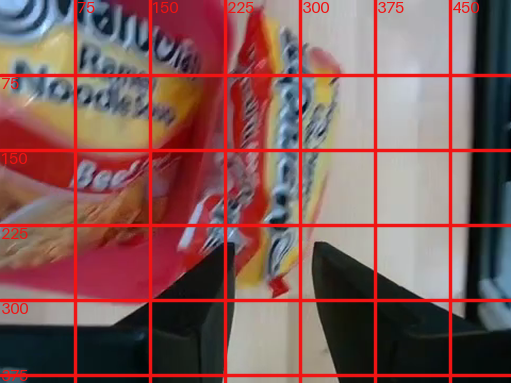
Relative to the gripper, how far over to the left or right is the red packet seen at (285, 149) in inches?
Right: 0.2 inches.
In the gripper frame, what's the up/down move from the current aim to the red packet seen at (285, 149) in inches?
Up: 1.1 inches.
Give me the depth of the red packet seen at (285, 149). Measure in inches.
4.7 inches.
